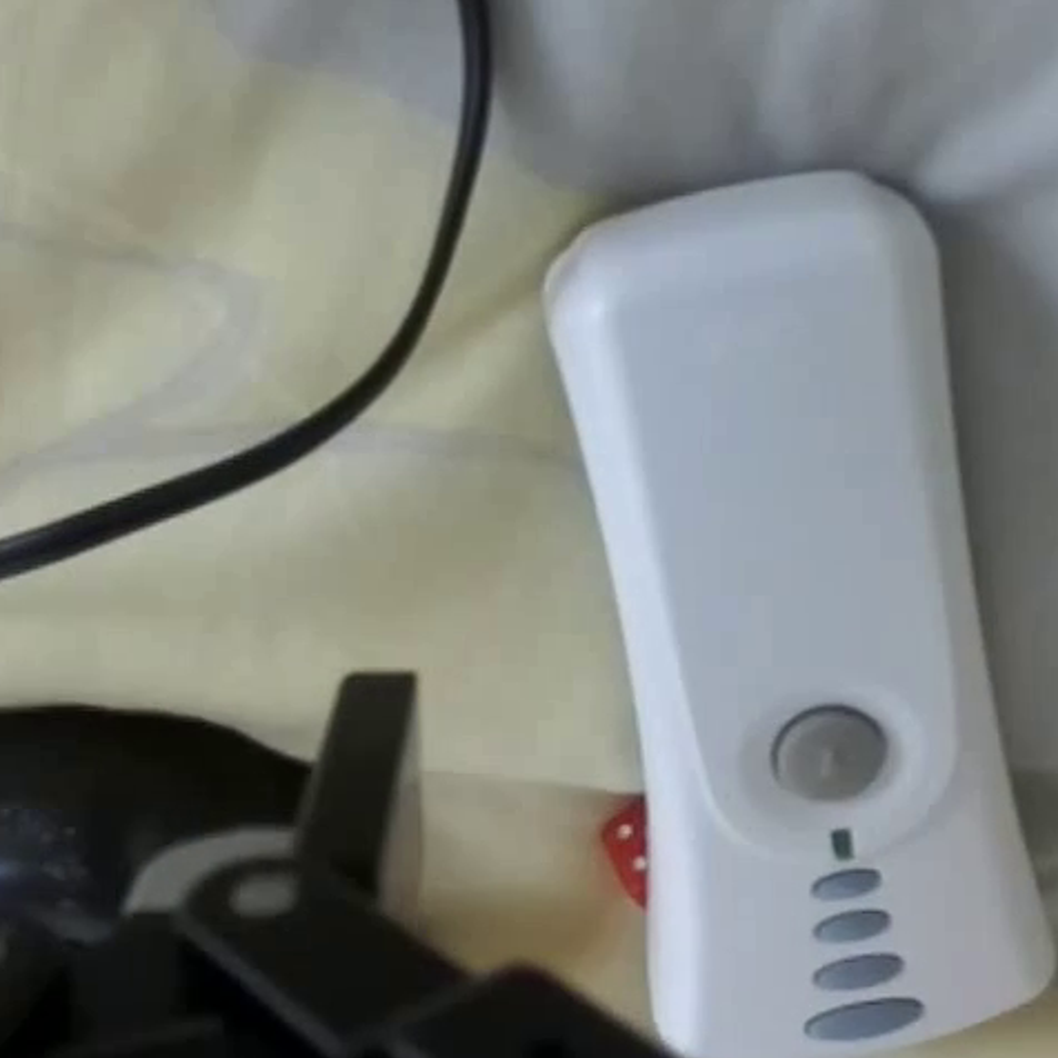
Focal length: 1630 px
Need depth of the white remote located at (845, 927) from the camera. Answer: approx. 22.8 centimeters
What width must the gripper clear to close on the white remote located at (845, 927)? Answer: approx. 4.4 centimeters
